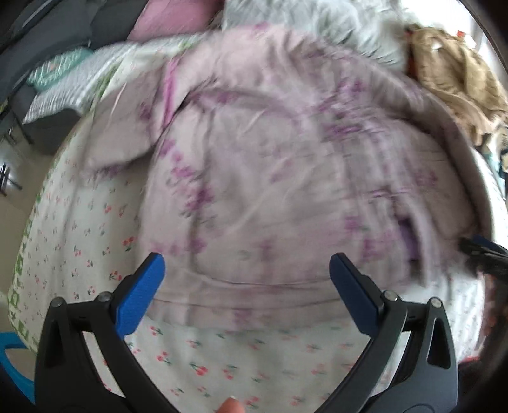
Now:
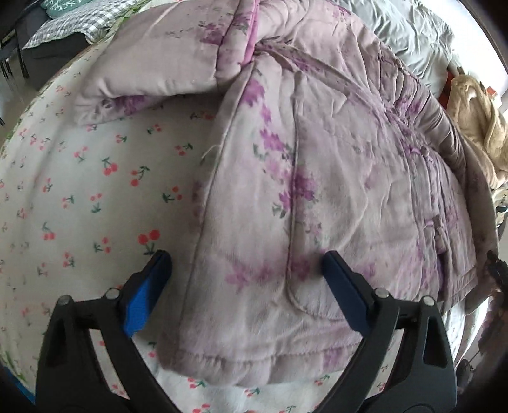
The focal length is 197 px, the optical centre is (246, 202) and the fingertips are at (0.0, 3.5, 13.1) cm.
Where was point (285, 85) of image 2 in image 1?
[200, 126]
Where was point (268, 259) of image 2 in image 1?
[176, 240]
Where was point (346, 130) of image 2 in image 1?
[253, 142]
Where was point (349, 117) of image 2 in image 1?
[259, 130]
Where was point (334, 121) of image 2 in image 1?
[242, 138]
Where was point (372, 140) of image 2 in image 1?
[287, 139]
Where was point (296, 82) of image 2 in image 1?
[211, 119]
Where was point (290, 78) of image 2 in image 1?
[204, 119]
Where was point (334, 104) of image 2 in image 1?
[245, 123]
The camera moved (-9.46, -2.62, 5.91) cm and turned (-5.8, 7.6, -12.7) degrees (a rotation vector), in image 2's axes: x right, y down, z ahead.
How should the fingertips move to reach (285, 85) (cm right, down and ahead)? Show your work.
Match in image 1: (200, 126)
Lens distortion: too large to triangulate
Depth by eye ≈ 13.8 cm
Right of the camera ≈ 3.2 cm
Down from the camera ≈ -9.5 cm
From the fingertips = (right, down, depth) - fingertips = (3.2, -9.5, 13.8) - (0.0, 3.5, 13.1) = (3.2, -13.0, 0.7) cm
Between the fingers? no
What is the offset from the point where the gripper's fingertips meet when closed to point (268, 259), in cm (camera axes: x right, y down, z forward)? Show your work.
Match in image 1: (176, 240)
Lens distortion: small
Without the rotation = (176, 240) rotated by (5.8, -7.6, 12.7) degrees = (141, 201)
Shift in x = 141 - 268 = -127 px
Pixels from centre = 141 - 246 = -105 px
Depth = (focal length × move right - pixels from centre × move ahead) / shift = (197 × (-9.46) - (-105) × 5.91) / (-127) = (-1863.62 - (-620.55)) / (-127) = -1243.07 / (-127) = 9.8 cm
Right of the camera = (x - centre x) × depth / focal length = (268 - 246) × 9.8 / 197 = 1.1 cm
Down from the camera = (y - centre y) × depth / focal length = (259 - 202) × 9.8 / 197 = 2.8 cm
From the fingertips = (right, down, depth) - fingertips = (1.1, 2.8, 9.8) - (0.0, 3.5, 13.1) = (1.1, -0.7, -3.3) cm
Between the fingers? maybe
